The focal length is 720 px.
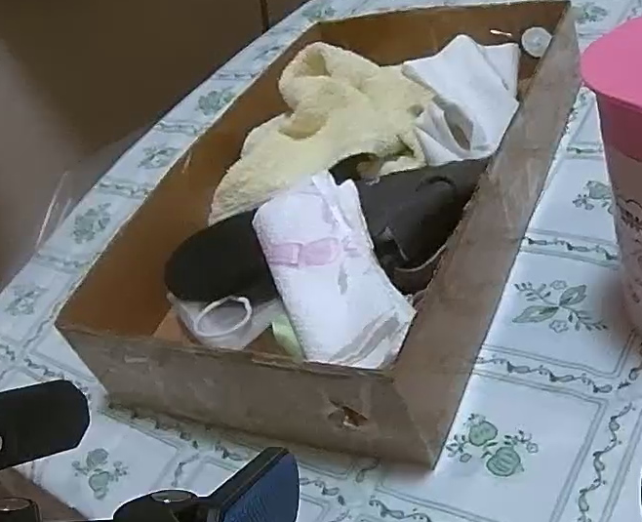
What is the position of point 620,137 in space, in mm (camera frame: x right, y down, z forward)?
(111, -48, 257)

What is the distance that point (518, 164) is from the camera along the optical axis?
38.3 cm

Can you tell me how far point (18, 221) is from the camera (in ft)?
4.964

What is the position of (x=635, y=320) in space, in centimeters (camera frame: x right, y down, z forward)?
(14.7, 2.8, 32.1)

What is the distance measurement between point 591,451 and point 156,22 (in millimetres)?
1609

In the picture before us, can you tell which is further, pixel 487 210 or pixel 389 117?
pixel 389 117

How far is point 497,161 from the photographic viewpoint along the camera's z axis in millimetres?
353

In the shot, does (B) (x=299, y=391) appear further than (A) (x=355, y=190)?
No

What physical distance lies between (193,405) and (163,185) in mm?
153

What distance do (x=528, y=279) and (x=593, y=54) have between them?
0.453 ft

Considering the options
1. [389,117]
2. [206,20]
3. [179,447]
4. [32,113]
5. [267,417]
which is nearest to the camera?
[267,417]

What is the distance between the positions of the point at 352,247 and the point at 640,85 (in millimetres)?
163

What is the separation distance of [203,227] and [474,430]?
0.799 ft

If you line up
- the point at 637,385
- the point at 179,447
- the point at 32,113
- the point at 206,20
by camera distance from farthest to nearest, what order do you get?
the point at 206,20 > the point at 32,113 > the point at 179,447 > the point at 637,385

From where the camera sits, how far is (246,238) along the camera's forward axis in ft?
1.359

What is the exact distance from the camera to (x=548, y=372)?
0.324 metres

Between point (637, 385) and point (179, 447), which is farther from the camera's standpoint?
point (179, 447)

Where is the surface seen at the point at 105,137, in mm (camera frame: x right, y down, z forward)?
(-509, -286, 1645)

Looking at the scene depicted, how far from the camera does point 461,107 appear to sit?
0.411 m

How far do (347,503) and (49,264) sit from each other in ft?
1.205

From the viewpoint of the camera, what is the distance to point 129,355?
360 mm

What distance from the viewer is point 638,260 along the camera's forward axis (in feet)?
0.953

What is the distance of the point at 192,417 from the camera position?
380 mm
